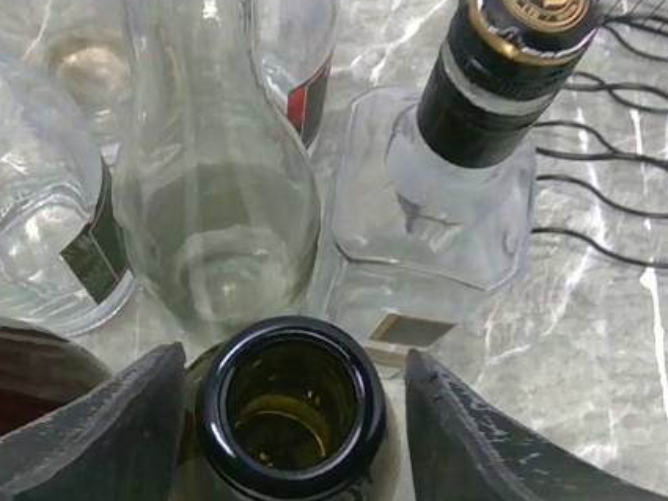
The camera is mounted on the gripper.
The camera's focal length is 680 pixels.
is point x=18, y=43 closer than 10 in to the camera no
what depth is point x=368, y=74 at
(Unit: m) I'd say 0.46 m.
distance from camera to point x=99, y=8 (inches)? That's 17 in.
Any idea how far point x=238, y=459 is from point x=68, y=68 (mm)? They're about 388 mm apart.
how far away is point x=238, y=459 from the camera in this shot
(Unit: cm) Approximately 10 cm.
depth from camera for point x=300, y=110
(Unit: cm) Around 34 cm.
